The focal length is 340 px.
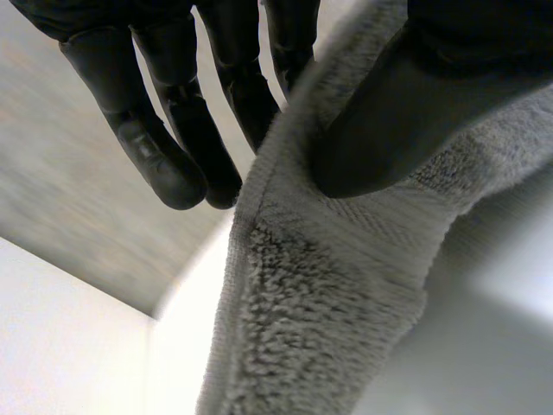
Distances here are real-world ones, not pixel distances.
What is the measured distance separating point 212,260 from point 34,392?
0.303 m

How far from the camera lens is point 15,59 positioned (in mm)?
533

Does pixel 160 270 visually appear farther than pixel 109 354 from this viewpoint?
Yes

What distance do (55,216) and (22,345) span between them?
0.777 feet

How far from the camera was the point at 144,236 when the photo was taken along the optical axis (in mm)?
658

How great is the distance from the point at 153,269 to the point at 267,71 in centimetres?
45.0

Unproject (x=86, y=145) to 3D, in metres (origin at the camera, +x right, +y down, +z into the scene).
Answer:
(-0.334, -0.113, 0.590)

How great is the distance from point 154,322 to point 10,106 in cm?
44.6

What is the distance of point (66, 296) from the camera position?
571 millimetres

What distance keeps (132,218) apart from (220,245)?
0.584 ft

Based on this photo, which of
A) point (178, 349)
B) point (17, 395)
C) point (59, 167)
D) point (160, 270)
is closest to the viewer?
point (17, 395)

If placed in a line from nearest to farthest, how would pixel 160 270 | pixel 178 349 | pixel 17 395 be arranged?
pixel 17 395 < pixel 178 349 < pixel 160 270

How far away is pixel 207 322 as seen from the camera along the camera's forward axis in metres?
0.486

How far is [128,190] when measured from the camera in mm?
629

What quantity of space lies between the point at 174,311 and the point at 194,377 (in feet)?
0.678

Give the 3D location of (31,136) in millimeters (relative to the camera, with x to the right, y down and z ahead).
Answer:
(-412, -124, 563)

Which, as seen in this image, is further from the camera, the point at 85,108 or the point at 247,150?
the point at 247,150

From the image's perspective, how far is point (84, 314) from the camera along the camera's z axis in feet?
1.848

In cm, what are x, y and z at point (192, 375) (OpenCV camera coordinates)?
(-10.9, 21.2, 43.2)

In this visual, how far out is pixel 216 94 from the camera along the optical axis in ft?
2.076

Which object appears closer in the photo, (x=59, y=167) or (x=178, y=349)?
(x=178, y=349)

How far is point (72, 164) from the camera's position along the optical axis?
59.1 cm

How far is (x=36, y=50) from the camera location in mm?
537
